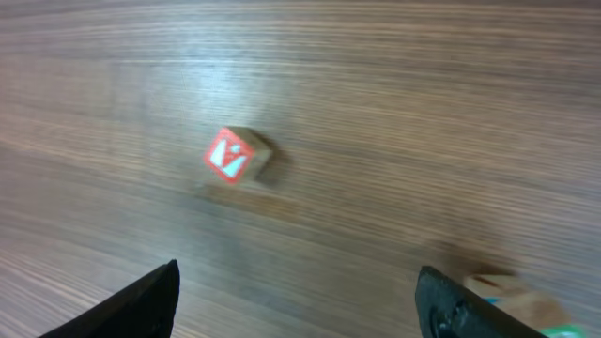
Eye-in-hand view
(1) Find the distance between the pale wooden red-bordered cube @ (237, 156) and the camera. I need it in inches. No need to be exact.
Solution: 8 inches
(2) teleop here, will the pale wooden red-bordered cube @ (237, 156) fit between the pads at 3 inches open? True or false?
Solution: true
